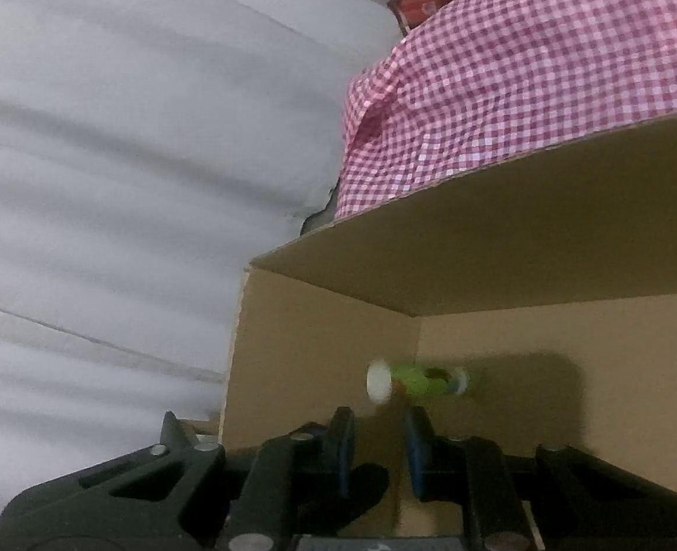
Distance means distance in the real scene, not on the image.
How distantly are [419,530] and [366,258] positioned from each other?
157 mm

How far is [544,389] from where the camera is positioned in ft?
0.59

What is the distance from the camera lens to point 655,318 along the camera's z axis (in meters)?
0.15

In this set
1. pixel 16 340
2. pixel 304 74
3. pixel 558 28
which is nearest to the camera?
pixel 558 28

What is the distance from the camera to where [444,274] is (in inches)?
6.97

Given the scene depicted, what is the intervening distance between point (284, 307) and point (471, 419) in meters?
0.11

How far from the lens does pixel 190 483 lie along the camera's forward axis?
7.3cm

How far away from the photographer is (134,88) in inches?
38.27

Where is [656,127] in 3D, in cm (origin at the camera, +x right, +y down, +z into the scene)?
(6.1, -3.1, 6.6)

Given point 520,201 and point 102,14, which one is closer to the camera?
point 520,201

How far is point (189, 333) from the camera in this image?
3.515ft

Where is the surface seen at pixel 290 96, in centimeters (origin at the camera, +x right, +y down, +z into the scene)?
(-14.7, -52.1, 119.7)

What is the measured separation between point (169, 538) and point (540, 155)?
10.2 centimetres

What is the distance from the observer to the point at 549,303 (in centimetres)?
19.0

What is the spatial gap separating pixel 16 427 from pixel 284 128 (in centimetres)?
107.6

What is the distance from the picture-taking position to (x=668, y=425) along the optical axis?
0.420ft

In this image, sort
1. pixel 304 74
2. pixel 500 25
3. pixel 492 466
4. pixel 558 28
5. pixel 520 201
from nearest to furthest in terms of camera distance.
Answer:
1. pixel 492 466
2. pixel 520 201
3. pixel 558 28
4. pixel 500 25
5. pixel 304 74

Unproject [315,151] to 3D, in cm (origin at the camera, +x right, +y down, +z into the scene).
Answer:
(-7.2, -37.3, 128.4)

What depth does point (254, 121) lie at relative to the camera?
3.833ft

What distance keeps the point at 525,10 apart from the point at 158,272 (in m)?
1.02

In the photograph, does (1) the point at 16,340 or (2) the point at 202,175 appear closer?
(1) the point at 16,340

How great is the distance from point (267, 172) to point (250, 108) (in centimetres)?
19.4

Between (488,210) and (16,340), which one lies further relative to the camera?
(16,340)
